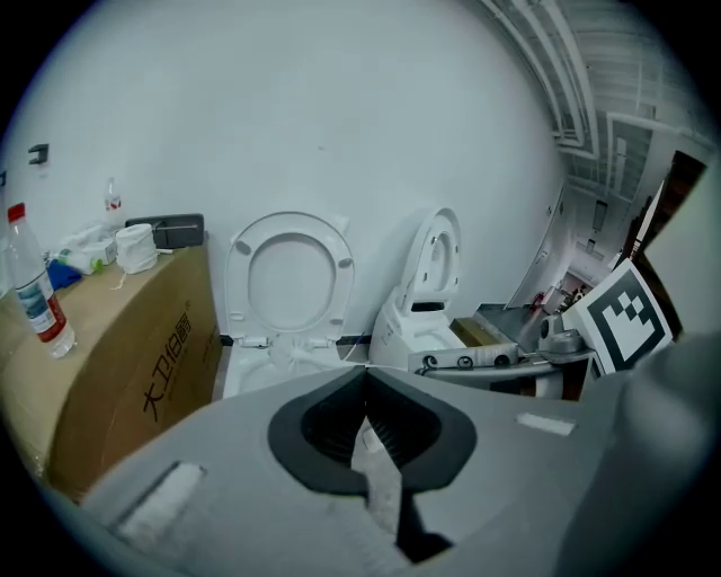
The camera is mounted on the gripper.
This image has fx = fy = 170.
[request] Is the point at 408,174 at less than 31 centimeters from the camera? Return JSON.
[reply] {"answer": false}
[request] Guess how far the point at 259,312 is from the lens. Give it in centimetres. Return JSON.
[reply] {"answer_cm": 44.1}
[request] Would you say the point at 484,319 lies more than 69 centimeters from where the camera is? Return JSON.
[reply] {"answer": true}
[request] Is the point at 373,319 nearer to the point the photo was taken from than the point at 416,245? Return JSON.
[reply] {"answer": false}
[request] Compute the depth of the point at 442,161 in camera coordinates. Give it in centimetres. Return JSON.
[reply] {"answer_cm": 70.7}
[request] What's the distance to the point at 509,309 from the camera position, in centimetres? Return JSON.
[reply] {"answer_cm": 222.1}
